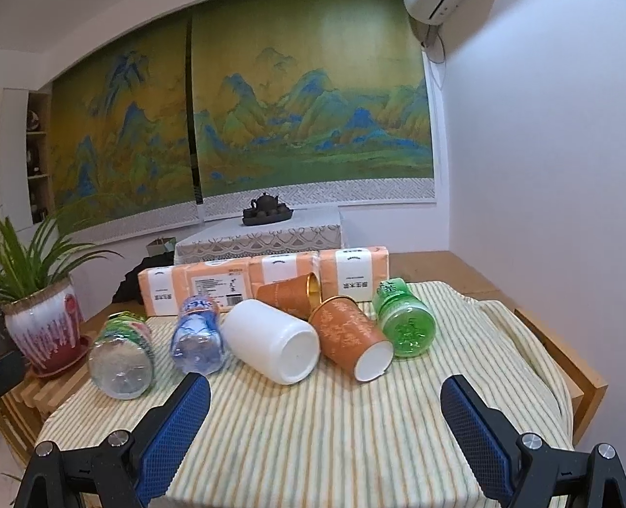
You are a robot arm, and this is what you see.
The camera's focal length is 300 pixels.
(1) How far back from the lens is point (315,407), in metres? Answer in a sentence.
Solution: Looking through the camera, point (315,407) is about 0.263 metres away.
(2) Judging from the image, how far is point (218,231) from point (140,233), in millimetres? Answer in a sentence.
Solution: Point (218,231) and point (140,233) are 957 millimetres apart.
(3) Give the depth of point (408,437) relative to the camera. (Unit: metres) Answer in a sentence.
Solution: The camera sees point (408,437) at a depth of 0.210 metres.
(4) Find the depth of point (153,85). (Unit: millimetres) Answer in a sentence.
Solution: Along the camera's viewing axis, point (153,85) is 1620 millimetres out.
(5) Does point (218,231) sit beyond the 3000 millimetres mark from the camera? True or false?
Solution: false
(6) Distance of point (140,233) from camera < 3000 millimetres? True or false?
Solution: true
